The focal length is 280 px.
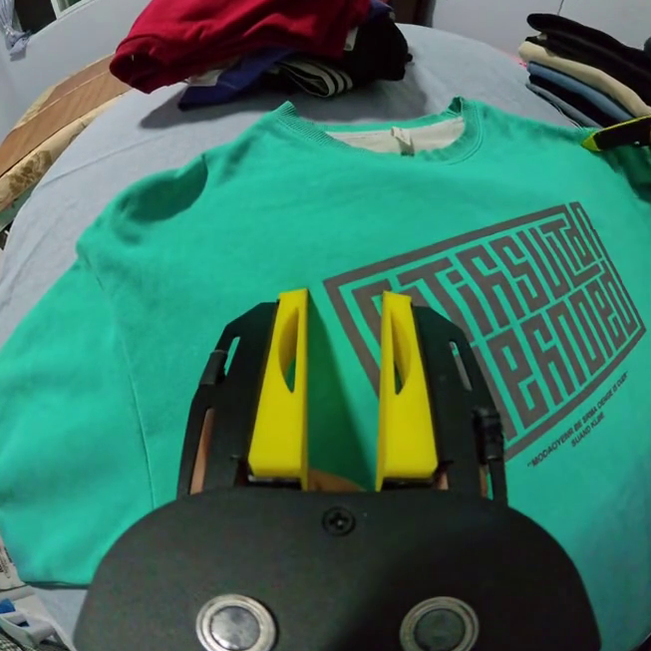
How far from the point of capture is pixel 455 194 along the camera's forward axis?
0.660 ft

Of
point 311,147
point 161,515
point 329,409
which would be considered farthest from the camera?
point 311,147

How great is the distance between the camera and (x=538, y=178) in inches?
8.55

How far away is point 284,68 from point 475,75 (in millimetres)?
354

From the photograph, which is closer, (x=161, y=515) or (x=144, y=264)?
(x=161, y=515)

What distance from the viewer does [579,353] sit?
162mm

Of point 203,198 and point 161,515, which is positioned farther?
point 203,198

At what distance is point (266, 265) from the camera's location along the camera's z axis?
17.5 cm

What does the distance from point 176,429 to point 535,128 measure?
0.498m

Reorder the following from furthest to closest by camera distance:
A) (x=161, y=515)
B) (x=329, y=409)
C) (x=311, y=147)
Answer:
(x=311, y=147)
(x=329, y=409)
(x=161, y=515)

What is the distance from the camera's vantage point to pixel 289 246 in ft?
0.589

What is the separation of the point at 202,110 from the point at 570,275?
1.460 ft

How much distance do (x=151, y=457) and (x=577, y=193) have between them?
45.3 cm

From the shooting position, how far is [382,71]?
0.241m

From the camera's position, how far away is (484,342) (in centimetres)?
16.4

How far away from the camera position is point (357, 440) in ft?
0.478

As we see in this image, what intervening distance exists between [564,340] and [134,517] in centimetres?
31.8

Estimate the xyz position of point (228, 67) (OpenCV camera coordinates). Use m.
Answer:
(-0.124, -0.309, 0.239)

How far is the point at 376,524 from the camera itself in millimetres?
48

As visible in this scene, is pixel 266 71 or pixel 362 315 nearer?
pixel 362 315

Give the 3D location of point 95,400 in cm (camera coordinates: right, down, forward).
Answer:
(-15.0, 5.1, 14.5)

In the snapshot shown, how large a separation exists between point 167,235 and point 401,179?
0.187 meters

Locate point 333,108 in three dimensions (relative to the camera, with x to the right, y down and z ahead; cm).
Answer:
(0.6, -25.0, 26.4)
